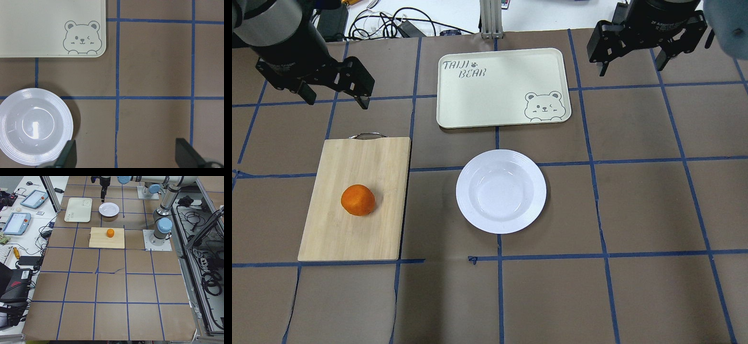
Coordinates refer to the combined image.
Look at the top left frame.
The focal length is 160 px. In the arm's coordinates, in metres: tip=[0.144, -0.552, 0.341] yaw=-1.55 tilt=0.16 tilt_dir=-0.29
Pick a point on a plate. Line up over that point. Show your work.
Plate: pixel (33, 126)
Where the gripper would land: (111, 107)
Offset right in the picture: about -0.236 m
Offset up in the picture: about -0.051 m
Picture right, in the arm's axes = (cos(yaw), sin(yaw)) = (cos(-1.55), sin(-1.55)) = (0.021, -1.000)
Picture up, in the arm's axes = (-sin(yaw), cos(yaw)) = (1.000, 0.021)
Move = offset right * picture right + offset up * picture up = -0.236 * (0.021, -1.000) + (-0.051) * (1.000, 0.021) = (-0.056, 0.235) m
New position = tip + move = (0.144, -0.552) + (-0.056, 0.235) = (0.088, -0.317) m
Length of the move = sqrt((-0.056)^2 + 0.235^2) = 0.242 m
Lined up to begin with (within 0.02 m)? 0.242 >= 0.02, so no
